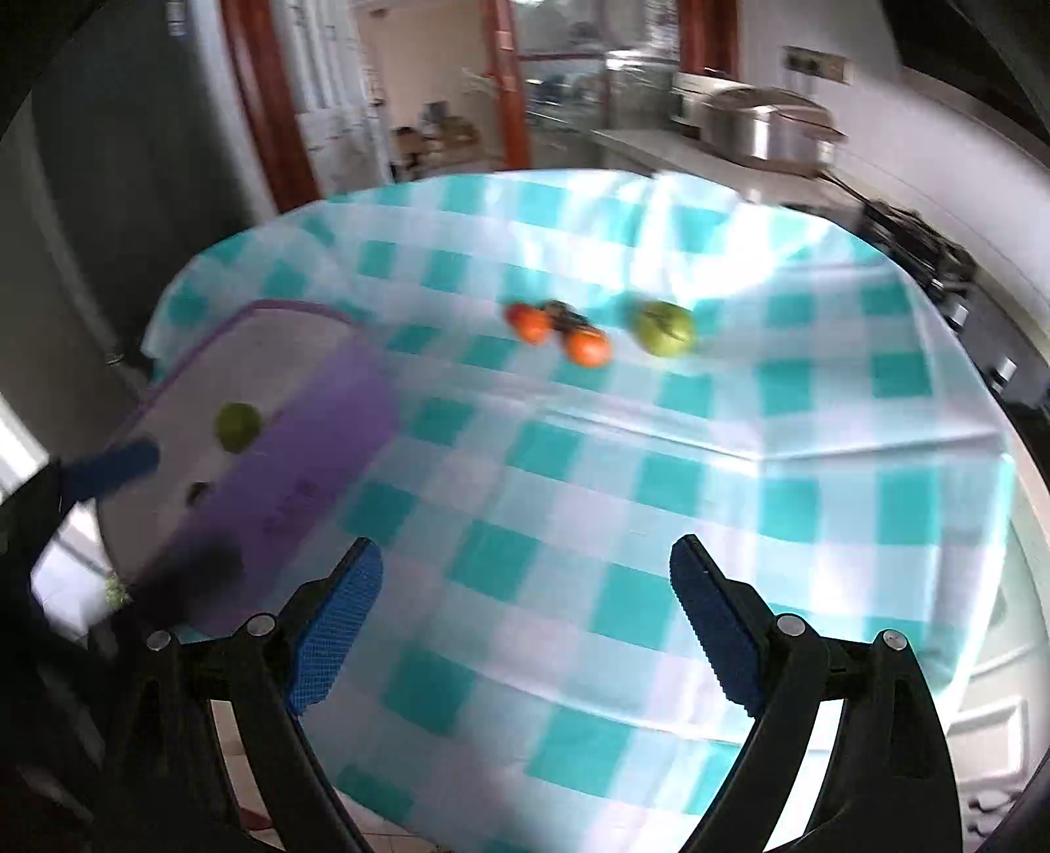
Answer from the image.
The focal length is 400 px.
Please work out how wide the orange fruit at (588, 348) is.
about 5 cm
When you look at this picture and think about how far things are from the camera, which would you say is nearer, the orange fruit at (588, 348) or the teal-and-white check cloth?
the teal-and-white check cloth
